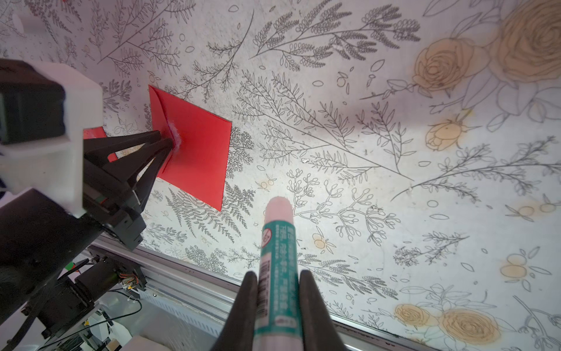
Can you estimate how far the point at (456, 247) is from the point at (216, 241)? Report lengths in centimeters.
23.8 centimeters

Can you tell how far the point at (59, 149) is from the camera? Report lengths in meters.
0.110 meters

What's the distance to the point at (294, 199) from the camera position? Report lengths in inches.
7.2 inches

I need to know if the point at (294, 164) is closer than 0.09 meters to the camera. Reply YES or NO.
NO

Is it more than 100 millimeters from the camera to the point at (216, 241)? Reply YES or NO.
YES

